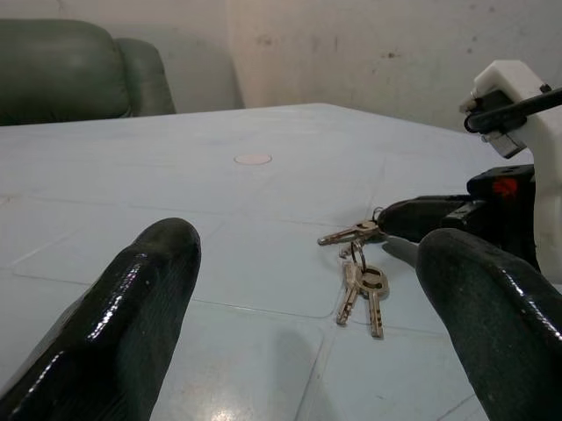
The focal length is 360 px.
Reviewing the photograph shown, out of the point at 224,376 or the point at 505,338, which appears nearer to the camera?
the point at 505,338

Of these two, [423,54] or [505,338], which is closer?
[505,338]

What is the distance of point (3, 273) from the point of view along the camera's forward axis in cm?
23.7

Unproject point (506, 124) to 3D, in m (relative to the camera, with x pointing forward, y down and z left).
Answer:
(0.191, -0.047, -0.118)

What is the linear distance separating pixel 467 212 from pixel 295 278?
113mm

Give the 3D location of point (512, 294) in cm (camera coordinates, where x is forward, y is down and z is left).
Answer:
(6.6, 1.5, -4.2)

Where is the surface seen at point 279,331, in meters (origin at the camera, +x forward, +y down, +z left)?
(0.191, 0.064, 0.003)

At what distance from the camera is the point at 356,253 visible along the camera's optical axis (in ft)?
0.849

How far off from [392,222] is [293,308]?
11.2 cm

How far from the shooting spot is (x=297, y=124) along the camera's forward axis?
710mm

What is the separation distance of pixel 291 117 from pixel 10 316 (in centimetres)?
66.9

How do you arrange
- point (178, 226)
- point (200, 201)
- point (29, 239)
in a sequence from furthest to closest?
point (200, 201) > point (29, 239) > point (178, 226)

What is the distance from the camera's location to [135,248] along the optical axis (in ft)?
0.251

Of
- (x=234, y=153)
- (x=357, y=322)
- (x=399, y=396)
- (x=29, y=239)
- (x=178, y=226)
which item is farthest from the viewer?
(x=234, y=153)

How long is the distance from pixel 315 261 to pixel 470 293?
0.574 feet

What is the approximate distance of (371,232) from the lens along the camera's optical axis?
28.1cm

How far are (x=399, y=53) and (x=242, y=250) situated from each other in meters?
0.868

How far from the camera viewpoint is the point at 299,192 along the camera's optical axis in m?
0.374

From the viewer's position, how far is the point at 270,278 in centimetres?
23.3

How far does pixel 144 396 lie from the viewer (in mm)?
68

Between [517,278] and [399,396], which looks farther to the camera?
[399,396]

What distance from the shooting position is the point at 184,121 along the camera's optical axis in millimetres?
735

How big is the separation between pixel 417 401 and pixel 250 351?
0.079 m
